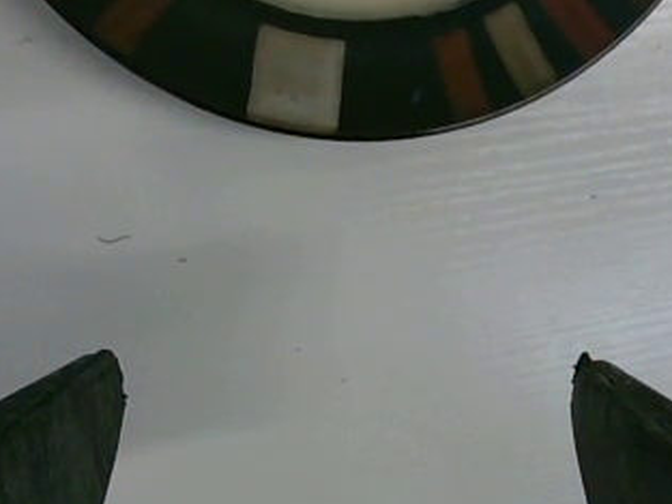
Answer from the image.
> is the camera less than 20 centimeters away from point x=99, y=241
No.
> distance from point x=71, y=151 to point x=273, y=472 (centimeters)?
~12.5 centimeters.
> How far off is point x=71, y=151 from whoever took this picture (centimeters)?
~25.4 centimeters.
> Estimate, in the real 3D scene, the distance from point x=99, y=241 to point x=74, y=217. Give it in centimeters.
~1.0 centimeters.
